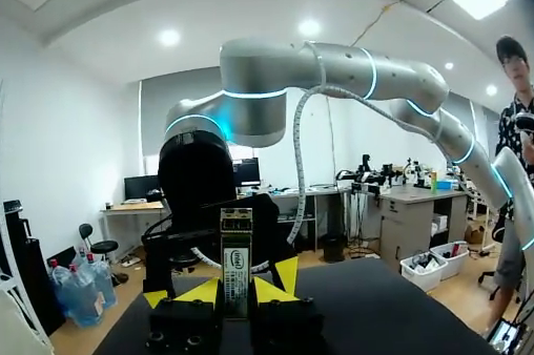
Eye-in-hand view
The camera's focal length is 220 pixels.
In reality, the optical module at [235, 238] is 1.5 centimeters wide.
